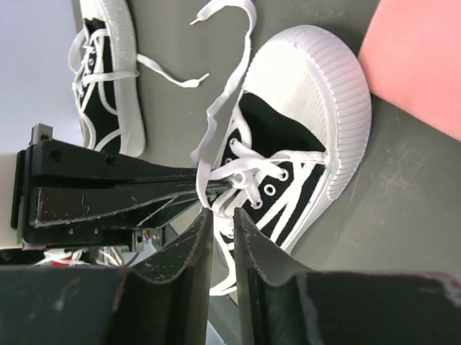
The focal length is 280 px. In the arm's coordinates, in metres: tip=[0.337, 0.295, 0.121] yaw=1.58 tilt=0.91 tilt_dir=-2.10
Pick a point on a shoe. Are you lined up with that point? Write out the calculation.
Shoe: at (292, 151)
Going straight down, the gripper lands at: (294, 178)
Error right in the image: about -0.005 m
Error up in the image: about 0.018 m
Image right, in the arm's axes = (cos(yaw), sin(yaw)) = (cos(1.58), sin(1.58)) = (-0.009, 1.000)
Image up, in the arm's axes = (-sin(yaw), cos(yaw)) = (-1.000, -0.009)
Move = error right * image right + error up * image up = -0.005 * (-0.009, 1.000) + 0.018 * (-1.000, -0.009) = (-0.018, -0.005) m
New position = tip + move = (0.337, 0.295) + (-0.018, -0.005) = (0.319, 0.290) m
Distance to move = sqrt((-0.018)^2 + (-0.005)^2) = 0.019 m
Lined up (within 0.02 m)? 0.019 < 0.02, so yes
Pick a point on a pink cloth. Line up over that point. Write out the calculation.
Pink cloth: at (410, 52)
Going straight down, the gripper lands at: (294, 178)
Error right in the image: about 0.042 m
Error up in the image: about 0.079 m
Image right, in the arm's axes = (cos(yaw), sin(yaw)) = (cos(1.58), sin(1.58)) = (-0.009, 1.000)
Image up, in the arm's axes = (-sin(yaw), cos(yaw)) = (-1.000, -0.009)
Move = error right * image right + error up * image up = 0.042 * (-0.009, 1.000) + 0.079 * (-1.000, -0.009) = (-0.079, 0.041) m
New position = tip + move = (0.337, 0.295) + (-0.079, 0.041) = (0.258, 0.336) m
Distance to move = sqrt((-0.079)^2 + 0.041^2) = 0.089 m
Lined up already (within 0.02 m)? 0.089 >= 0.02, so no
